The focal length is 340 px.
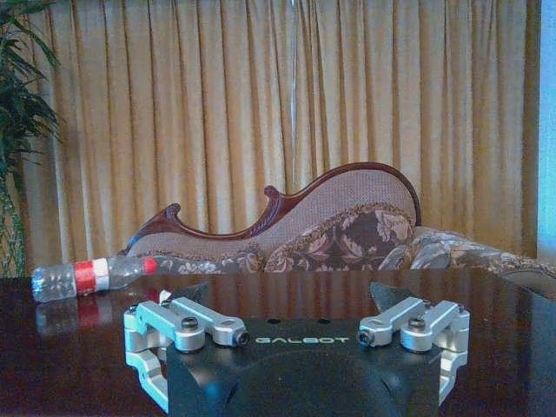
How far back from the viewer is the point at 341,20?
2.33 metres

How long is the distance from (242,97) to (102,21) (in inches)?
45.14

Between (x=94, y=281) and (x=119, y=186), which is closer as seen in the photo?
(x=94, y=281)

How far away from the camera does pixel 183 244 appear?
6.144 ft

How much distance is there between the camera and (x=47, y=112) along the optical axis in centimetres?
200.9

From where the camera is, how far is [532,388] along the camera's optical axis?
1.036 ft

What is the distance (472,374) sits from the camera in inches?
13.30

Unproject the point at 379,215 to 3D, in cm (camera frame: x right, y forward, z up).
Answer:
(49.3, 159.9, -2.4)

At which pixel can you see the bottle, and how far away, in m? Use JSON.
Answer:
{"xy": [88, 279], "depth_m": 0.611}

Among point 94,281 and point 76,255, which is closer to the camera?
point 94,281

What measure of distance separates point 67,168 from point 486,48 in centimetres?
308.9

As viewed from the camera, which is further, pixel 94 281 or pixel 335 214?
pixel 335 214

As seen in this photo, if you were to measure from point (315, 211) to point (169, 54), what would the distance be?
156.9cm

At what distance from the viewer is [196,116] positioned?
2395 mm

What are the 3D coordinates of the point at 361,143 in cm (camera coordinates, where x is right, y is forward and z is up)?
(61.4, 238.7, 47.1)

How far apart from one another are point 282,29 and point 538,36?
1697 millimetres

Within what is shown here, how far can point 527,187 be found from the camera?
2.30 meters

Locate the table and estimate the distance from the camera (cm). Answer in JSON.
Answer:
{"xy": [486, 330], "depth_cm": 42.7}

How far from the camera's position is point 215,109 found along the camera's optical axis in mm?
2392
